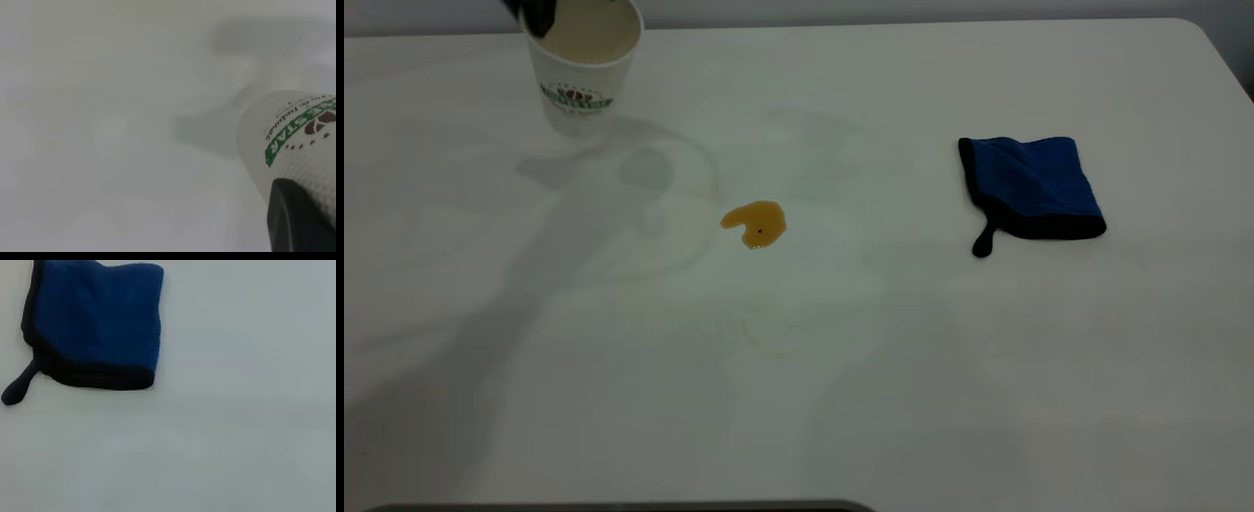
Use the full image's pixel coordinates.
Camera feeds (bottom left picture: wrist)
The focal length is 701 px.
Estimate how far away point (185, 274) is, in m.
0.594
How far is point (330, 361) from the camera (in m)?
0.558
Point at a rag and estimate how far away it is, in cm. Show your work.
Position in the image: (95, 324)
Edge pixels: (22, 329), (159, 340)
Size in pixels = √((159 - 22)² + (340 - 329)²) = 137 px
Physical size ≈ 10.9 cm
Distance = focal length · physical size / size in pixels = 701 · 10.9 / 137 = 55.8 cm
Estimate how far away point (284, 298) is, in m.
0.585
